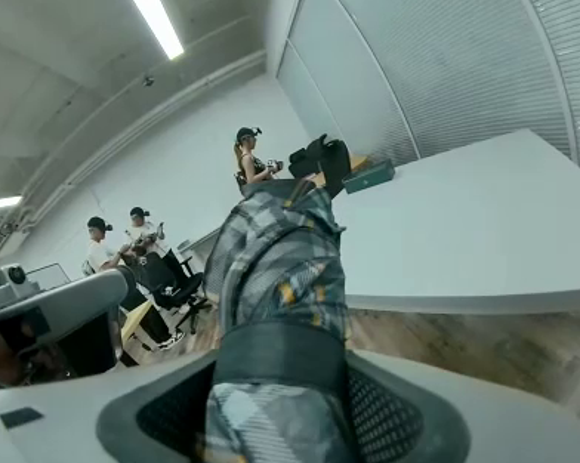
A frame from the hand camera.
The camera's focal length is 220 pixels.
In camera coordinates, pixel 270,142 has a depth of 10.9 ft.
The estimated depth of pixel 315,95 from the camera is 7.9 ft.
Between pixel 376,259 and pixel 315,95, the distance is 8.3 ft.
